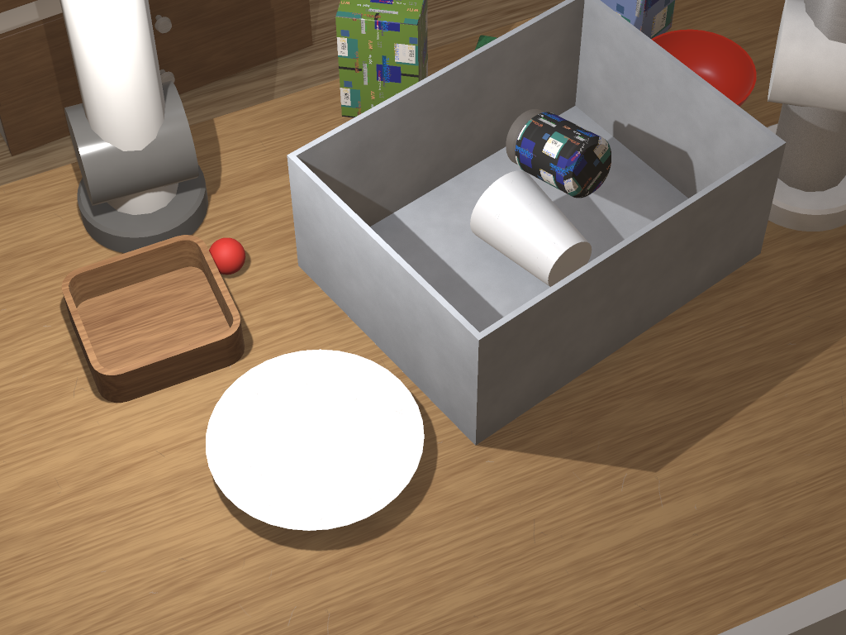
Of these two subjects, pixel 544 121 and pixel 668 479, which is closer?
pixel 668 479

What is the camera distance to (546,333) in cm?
158.8

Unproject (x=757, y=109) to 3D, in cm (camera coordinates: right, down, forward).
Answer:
(38.9, -24.2, 193.3)

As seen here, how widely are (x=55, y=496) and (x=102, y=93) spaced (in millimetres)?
399

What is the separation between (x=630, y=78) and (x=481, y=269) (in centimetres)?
27.0

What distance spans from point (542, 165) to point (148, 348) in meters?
0.450

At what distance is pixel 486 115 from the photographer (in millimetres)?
1829

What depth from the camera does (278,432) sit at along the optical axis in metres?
1.649

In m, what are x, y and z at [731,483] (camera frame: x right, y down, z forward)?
(0.300, 0.161, 1.612)

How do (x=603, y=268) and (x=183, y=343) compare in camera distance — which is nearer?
(x=603, y=268)

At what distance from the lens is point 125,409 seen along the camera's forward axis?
1.673 metres

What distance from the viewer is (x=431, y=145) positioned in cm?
179.8

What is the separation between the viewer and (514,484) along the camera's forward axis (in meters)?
1.613

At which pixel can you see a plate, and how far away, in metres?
(315, 440), 1.643 metres

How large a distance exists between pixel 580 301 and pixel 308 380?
11.52 inches

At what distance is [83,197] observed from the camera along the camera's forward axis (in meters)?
1.807

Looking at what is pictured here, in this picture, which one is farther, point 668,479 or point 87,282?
point 87,282

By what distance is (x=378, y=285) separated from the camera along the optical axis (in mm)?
1635

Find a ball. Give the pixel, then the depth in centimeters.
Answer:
[228, 255], 175.3 centimeters
